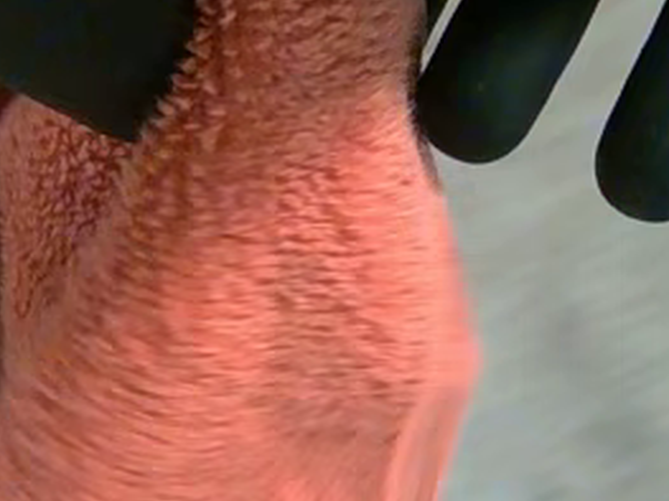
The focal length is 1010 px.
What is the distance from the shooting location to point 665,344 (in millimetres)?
482

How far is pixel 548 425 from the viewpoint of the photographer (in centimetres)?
49.3

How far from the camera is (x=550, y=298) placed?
0.487 m

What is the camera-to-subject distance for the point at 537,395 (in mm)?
492

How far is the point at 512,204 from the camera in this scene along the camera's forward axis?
48.6 cm

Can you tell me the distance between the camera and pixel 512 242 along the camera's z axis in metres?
0.487

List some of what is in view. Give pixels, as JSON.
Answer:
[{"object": "towel", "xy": [227, 451]}]

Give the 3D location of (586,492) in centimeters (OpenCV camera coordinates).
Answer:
(12.2, 11.7, 49.3)

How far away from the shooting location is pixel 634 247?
0.480 m

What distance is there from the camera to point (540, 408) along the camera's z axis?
19.38 inches

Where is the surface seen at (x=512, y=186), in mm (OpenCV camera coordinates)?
(86, -31, 486)
